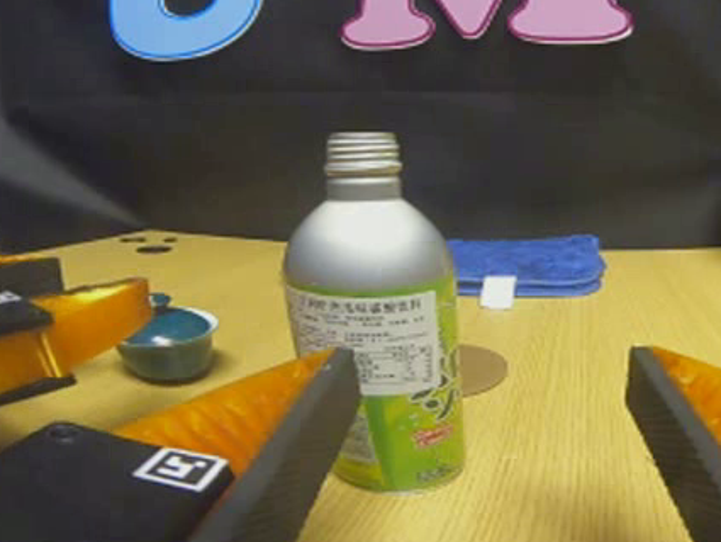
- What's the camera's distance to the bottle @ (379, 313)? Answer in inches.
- The camera is 7.5 in from the bottle @ (379, 313).
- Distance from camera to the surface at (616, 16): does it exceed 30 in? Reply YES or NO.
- NO
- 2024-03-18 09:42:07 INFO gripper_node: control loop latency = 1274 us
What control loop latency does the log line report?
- The reported control loop latency is 1274 us.
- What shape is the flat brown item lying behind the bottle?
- round
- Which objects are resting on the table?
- bottle, teal lidded bowl, folded towel, round coaster
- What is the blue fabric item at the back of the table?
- a folded towel
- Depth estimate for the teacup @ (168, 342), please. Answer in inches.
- I'd say 13.4 in.
